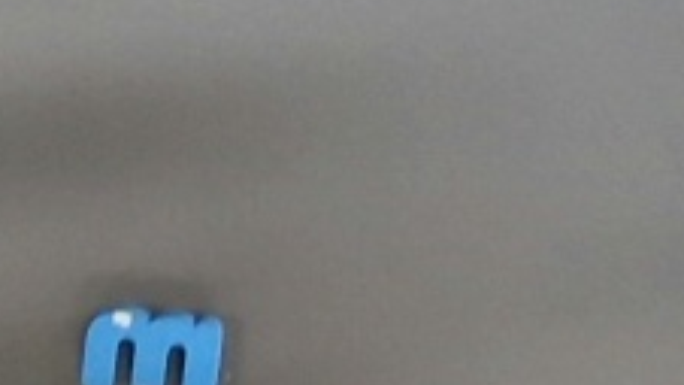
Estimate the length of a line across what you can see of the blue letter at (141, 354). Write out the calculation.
Physical span ≈ 3.7 cm
Edge pixels: (87, 348), (222, 364)
Apparent span = √((222 - 87)² + (364 - 348)²) = 136 px
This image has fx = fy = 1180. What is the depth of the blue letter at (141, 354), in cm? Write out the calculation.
Depth = focal length × physical span / apparent span = 1180 × 3.7 / 136 = 32.1 cm
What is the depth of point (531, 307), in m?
0.319
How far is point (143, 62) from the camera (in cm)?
30.9
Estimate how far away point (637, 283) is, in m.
0.318
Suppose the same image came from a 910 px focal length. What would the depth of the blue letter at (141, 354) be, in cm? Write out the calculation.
Depth = focal length × physical span / apparent span = 910 × 3.7 / 136 = 24.8 cm
